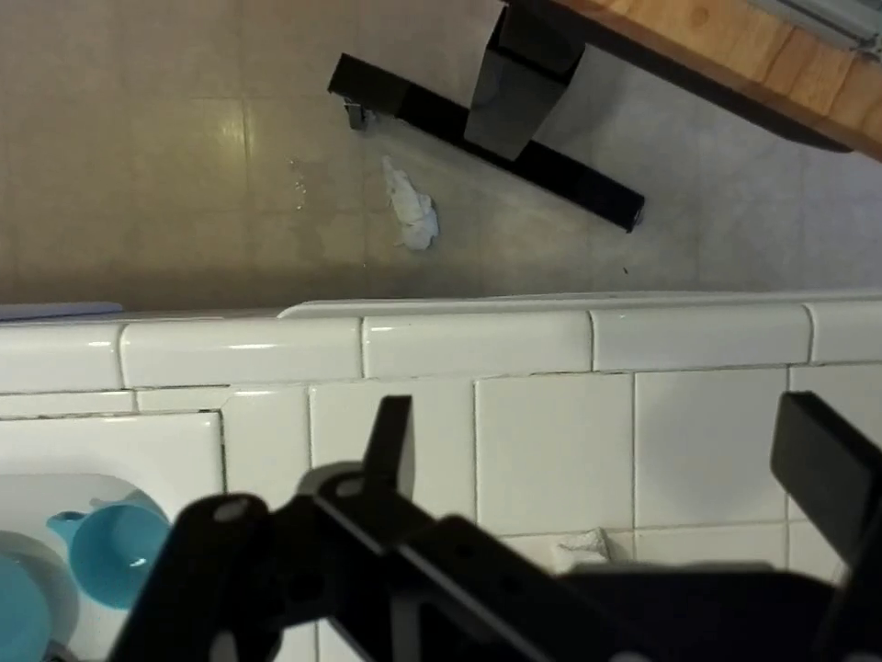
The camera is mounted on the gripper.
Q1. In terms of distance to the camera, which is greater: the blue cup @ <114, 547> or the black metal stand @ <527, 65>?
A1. The black metal stand.

